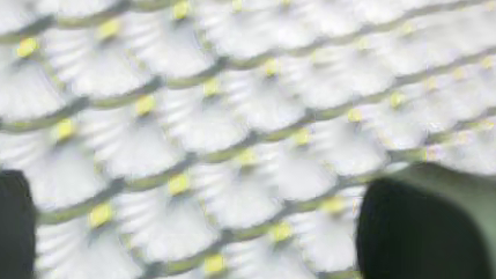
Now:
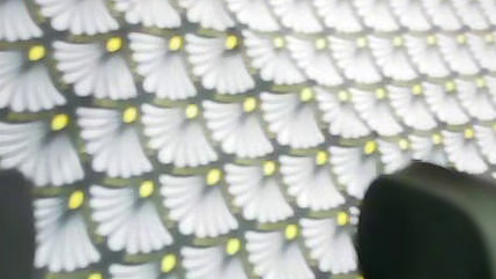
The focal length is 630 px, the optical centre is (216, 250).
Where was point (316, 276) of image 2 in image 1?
[97, 185]
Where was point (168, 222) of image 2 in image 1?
out of view
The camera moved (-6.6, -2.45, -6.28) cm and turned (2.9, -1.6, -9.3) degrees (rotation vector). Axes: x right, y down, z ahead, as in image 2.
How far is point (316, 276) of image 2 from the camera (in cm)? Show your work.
In image 1: (97, 185)
Lens distortion: small
Corrected for the turn = (97, 185) rotated by (-2.9, 1.6, 9.3) degrees = (125, 200)
Disparity in x = 125 - 316 = -191 px
Pixels from centre = 125 - 216 = -91 px
Depth = (focal length * move right - pixels from centre * move ahead) / disparity = (630 * (-6.6) - (-91) * (-6.28)) / (-191) = (-4158 - 571.48) / (-191) = -4729.48 / (-191) = 24.8 cm
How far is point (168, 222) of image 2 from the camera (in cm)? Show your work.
In image 1: out of view, so can't triangulate
Depth ~ 22.2 cm
